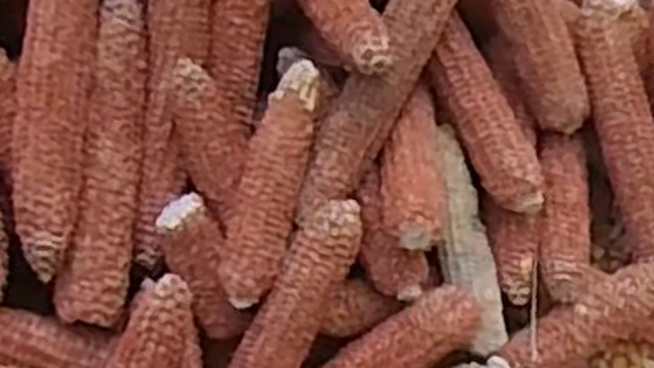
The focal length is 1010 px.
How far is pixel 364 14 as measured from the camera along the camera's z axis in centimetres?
49.8

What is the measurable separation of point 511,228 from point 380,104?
105 mm

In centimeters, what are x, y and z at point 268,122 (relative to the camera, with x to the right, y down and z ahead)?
(-2.8, -2.9, 49.1)

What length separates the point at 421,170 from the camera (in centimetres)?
50.2

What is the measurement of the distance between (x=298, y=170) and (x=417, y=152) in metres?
0.065

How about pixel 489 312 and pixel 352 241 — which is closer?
pixel 352 241

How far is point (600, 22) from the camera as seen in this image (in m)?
0.548

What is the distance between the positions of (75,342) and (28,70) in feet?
0.435

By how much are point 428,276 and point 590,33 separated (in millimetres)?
161

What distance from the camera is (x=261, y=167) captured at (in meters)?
0.487

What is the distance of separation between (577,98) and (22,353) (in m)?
0.315

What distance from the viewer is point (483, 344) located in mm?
531

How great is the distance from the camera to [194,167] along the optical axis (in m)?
0.501

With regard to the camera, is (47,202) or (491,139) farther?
(491,139)

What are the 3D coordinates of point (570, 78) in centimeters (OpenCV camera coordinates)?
(13.2, -5.7, 54.6)

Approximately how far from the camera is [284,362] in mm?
494

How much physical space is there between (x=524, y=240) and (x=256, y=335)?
0.510 feet

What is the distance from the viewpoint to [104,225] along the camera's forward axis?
49.2 centimetres

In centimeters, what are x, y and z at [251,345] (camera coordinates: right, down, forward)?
(-3.7, 7.9, 49.5)

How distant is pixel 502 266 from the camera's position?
541 millimetres

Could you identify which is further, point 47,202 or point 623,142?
point 623,142
